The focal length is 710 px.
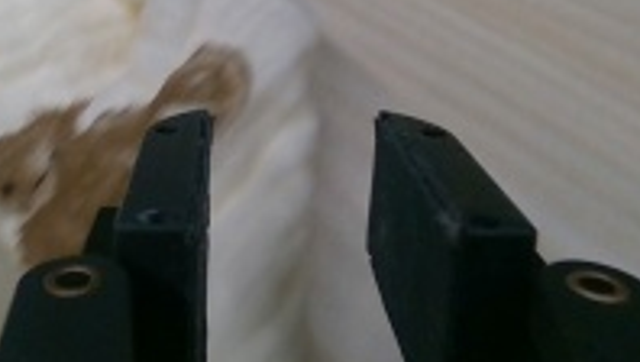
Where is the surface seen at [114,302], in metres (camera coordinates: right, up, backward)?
(-0.020, -0.012, -0.067)

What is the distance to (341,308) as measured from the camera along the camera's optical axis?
5.80 inches

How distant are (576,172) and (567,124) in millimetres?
13

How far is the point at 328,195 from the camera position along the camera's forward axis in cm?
16.0

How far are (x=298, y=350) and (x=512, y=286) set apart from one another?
0.230ft

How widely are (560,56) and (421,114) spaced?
0.040 m

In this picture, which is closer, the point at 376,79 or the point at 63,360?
the point at 63,360

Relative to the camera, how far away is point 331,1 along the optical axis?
18.5 cm

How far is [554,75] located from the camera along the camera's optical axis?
0.587ft

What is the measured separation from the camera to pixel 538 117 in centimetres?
17.3

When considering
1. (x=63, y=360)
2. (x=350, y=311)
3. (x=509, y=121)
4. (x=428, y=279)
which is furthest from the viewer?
(x=509, y=121)

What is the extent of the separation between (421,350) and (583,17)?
0.437ft

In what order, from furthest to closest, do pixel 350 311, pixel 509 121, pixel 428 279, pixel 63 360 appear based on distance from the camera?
1. pixel 509 121
2. pixel 350 311
3. pixel 428 279
4. pixel 63 360

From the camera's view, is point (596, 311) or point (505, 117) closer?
point (596, 311)

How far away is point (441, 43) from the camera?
0.181m

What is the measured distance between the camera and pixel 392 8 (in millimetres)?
185

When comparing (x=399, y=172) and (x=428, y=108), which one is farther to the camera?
(x=428, y=108)

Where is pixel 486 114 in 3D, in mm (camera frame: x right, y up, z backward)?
(39, 16, -173)

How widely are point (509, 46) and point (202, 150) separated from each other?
11.5 cm

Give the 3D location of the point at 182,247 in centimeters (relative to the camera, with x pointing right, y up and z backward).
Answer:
(-1.4, -0.7, -7.2)

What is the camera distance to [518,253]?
7.4 cm

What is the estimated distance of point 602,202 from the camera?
16.5 centimetres
